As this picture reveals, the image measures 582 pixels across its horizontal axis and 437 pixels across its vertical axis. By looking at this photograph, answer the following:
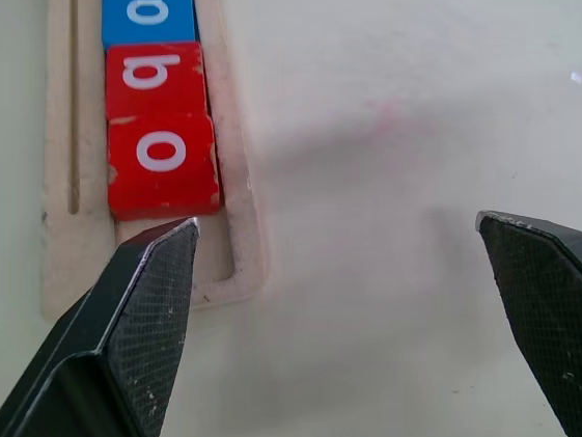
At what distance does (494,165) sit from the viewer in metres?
0.144

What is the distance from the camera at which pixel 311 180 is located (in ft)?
0.433

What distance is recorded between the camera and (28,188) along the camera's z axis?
118mm

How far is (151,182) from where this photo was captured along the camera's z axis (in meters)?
0.118

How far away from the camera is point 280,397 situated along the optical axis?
105 mm

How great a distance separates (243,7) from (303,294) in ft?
0.378

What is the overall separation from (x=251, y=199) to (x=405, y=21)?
10.7cm

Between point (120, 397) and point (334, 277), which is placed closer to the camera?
point (120, 397)

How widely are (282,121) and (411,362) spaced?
85 mm

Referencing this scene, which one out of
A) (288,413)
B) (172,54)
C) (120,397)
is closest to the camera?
(120,397)

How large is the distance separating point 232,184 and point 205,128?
2.0 cm

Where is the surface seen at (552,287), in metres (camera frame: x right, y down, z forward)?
(0.047, 0.012, 0.073)

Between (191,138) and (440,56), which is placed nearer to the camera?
(191,138)

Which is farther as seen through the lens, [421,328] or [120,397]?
[421,328]

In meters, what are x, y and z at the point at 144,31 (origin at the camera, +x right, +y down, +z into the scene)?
(-0.050, -0.065, 0.139)

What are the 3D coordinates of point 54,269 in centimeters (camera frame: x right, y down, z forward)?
(-6.4, 1.4, 10.9)

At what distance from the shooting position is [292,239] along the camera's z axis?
0.401 feet

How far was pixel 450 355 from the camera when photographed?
0.110m

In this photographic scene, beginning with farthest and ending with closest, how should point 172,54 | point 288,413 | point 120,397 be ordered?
point 172,54, point 288,413, point 120,397

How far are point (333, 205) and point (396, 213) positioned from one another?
2.1cm

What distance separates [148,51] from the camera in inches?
5.32

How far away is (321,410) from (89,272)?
0.231 ft

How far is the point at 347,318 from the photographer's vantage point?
116 mm
